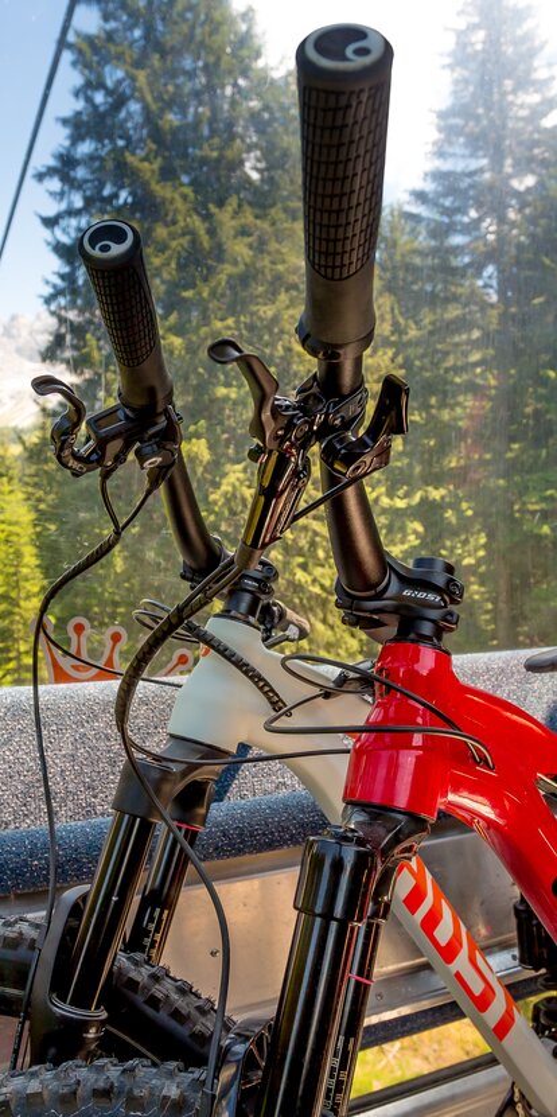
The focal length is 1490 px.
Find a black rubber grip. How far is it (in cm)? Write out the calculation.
Position in the image: (342, 183)
Opposite edges: (337, 358), (347, 24)
Apparent size = sqrt((347 - 337)^2 + (358 - 24)^2) = 334 px
Actual size: about 12.0 cm
Distance = focal length * actual size / apparent size = 1490 * 12.0 / 334 = 53.5 cm
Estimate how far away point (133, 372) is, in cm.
66.7
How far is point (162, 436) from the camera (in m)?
0.69
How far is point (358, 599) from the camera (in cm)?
75.9
